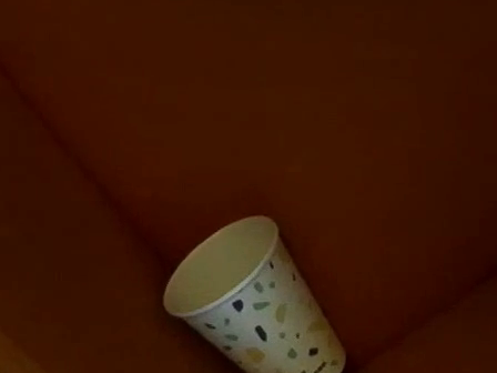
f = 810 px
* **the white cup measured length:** 5 inches.
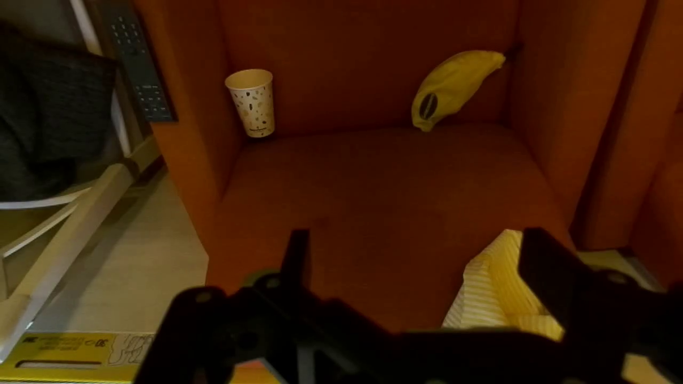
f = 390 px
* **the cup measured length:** 5 inches.
